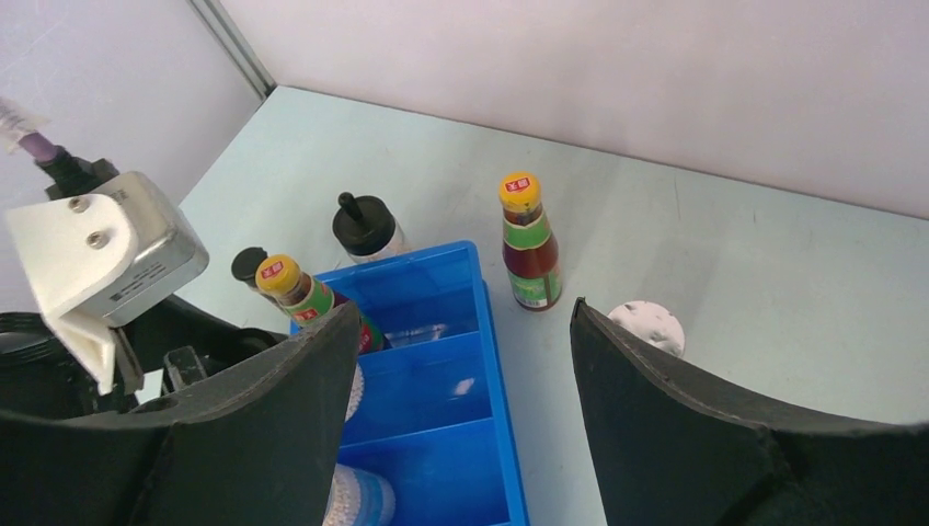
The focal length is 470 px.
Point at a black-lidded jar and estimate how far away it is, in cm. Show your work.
Pixel: (366, 229)
Endpoints: (344, 193), (384, 257)
Apparent span = √((384 − 344)² + (257 − 193)²) = 75 px
True span ≈ 7.9 cm
Depth = focal length × true span / apparent span = 470 × 7.9 / 75 = 49.5 cm
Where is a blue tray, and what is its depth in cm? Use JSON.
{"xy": [427, 435], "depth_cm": 42.6}
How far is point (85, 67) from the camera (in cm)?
61.6
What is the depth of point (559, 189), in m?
0.591
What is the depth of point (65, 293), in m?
0.145
